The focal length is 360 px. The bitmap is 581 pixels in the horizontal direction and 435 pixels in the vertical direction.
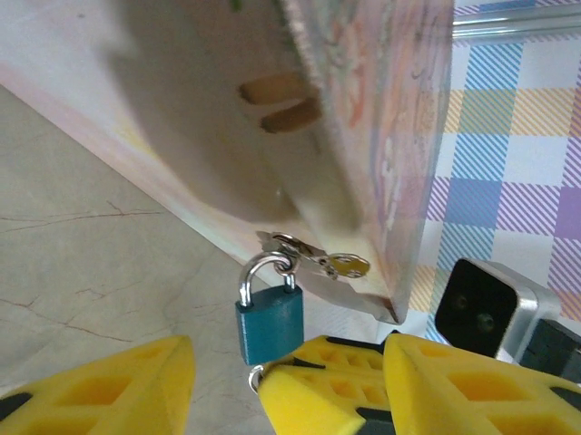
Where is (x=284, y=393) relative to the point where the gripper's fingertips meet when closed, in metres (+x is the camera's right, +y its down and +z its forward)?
(-0.001, 0.032, 0.042)

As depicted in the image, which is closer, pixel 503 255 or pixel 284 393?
pixel 284 393

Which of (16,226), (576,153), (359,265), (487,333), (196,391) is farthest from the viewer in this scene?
(576,153)

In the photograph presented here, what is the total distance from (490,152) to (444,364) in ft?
2.31

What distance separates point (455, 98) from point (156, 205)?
72.0 cm

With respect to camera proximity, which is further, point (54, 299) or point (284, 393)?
point (284, 393)

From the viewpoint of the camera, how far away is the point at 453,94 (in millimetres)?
703

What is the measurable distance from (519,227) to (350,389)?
62.4 centimetres

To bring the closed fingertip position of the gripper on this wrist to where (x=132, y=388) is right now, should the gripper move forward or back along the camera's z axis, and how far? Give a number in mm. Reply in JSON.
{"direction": "back", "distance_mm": 28}

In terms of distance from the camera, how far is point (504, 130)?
2.153 feet

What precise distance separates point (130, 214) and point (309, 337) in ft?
0.76

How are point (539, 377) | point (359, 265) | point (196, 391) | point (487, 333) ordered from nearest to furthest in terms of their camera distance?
point (539, 377)
point (359, 265)
point (487, 333)
point (196, 391)

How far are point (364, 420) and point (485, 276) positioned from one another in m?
0.09

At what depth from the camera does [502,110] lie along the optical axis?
2.171 feet

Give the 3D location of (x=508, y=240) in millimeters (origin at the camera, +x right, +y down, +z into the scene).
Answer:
(399, 39, 630)

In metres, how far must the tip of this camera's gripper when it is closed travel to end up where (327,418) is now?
0.05

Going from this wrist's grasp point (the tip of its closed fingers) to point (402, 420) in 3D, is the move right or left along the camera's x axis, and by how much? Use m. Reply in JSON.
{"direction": "right", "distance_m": 0.026}

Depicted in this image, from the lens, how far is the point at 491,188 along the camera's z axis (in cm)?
65.3

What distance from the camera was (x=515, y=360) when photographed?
0.480ft

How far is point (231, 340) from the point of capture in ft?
0.67

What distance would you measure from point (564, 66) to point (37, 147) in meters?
0.81

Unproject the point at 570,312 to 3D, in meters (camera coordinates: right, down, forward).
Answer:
(0.469, 0.154, 0.580)

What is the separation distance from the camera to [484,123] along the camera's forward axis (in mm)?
672

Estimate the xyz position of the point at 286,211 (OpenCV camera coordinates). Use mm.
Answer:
(0, -2, 102)

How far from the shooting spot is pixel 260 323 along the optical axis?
120 millimetres

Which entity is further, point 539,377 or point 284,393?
point 284,393

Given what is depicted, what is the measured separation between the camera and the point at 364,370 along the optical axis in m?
0.15
